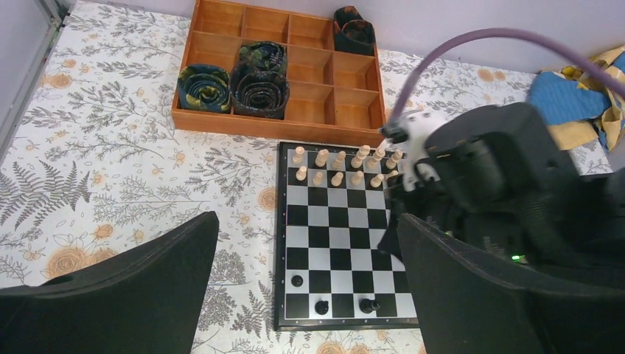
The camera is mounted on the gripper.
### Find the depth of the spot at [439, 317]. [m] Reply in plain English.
I'd estimate 0.103 meters.

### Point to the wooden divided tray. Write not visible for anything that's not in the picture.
[309, 95]

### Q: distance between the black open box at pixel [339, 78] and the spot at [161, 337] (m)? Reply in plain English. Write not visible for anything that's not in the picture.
not visible

